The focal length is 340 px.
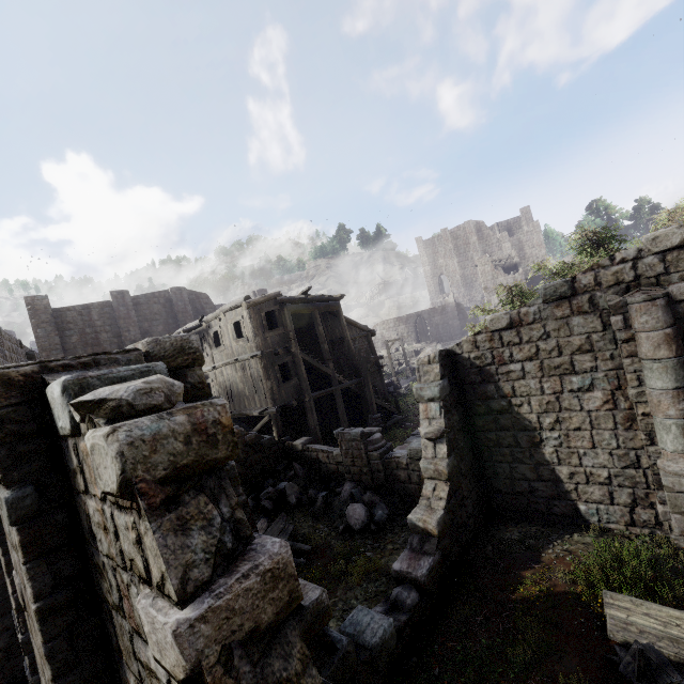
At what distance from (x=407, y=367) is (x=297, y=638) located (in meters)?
36.7

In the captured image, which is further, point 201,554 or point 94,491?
point 94,491

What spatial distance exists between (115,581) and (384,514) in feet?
32.6

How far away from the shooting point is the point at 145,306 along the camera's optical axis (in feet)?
92.5

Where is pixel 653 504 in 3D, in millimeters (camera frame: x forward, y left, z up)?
(7914, -7209, -3772)

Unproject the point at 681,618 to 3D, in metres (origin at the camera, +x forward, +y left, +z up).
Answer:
(5.27, -5.23, -4.26)

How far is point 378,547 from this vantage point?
10070mm

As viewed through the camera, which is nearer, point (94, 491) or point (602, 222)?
point (94, 491)

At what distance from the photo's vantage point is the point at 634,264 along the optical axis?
751 cm

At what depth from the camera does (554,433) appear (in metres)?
8.98

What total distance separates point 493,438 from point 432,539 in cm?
357

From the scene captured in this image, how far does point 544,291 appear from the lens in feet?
28.1

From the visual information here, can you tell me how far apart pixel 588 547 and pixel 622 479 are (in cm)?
182

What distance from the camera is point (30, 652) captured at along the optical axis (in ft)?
18.4

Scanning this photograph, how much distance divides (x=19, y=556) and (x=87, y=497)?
2.95 ft

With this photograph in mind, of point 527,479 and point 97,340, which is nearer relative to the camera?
point 527,479

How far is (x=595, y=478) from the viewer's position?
8547 millimetres

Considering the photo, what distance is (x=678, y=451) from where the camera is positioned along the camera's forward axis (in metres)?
7.04

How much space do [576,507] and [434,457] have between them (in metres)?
3.82

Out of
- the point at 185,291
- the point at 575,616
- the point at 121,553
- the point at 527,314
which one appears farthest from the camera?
the point at 185,291

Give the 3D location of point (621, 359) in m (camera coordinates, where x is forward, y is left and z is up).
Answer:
(7.89, -6.45, -0.41)

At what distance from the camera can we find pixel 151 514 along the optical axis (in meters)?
1.94

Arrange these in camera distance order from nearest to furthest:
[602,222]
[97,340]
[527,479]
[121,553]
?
[121,553] → [527,479] → [97,340] → [602,222]
